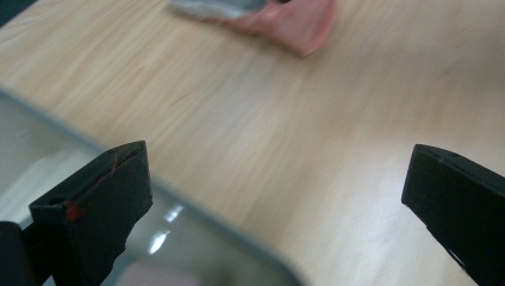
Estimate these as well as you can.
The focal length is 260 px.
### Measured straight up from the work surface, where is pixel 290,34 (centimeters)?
Its height is 2.9 cm.

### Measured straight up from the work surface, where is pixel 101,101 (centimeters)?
Its height is 0.0 cm.

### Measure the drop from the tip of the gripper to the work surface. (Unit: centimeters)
The tips are 11.3 cm up.

